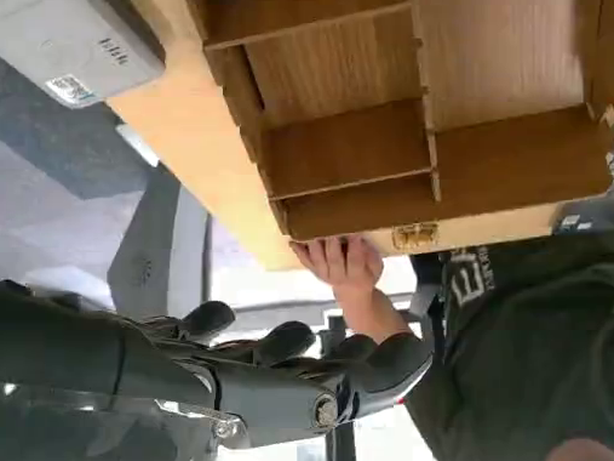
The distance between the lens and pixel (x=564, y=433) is 828 mm.
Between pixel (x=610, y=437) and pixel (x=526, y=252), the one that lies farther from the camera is pixel (x=526, y=252).
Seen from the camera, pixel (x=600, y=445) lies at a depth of 803 mm.
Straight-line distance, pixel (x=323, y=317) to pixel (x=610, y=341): 2744 mm.
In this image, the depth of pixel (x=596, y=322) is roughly 890 mm.
